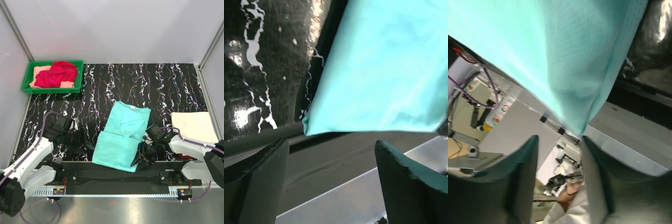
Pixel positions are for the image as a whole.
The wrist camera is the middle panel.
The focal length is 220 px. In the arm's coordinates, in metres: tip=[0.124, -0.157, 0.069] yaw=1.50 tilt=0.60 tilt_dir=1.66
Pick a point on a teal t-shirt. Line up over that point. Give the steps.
Teal t-shirt: pixel (401, 72)
Going straight down, the gripper lands at: (290, 93)
Error right in the picture ≈ 0.121 m
Error up in the picture ≈ -0.013 m, after correcting for the viewing angle (in raw pixels, the point is above the landing spot)
Picture right, in the arm's axes = (cos(yaw), sin(yaw)) = (cos(1.50), sin(1.50)) = (0.071, 0.997)
Picture up, in the arm's axes = (-sin(yaw), cos(yaw)) = (-0.997, 0.071)
Move = error right × picture right + error up × picture up = 0.121 × (0.071, 0.997) + (-0.013) × (-0.997, 0.071) = (0.022, 0.120) m
New position = tip + move = (0.124, -0.157) + (0.022, 0.120) = (0.146, -0.037) m
Distance to move = √(0.022² + 0.120²) = 0.122 m
Already lined up (within 0.02 m)? 0.122 ≥ 0.02, so no
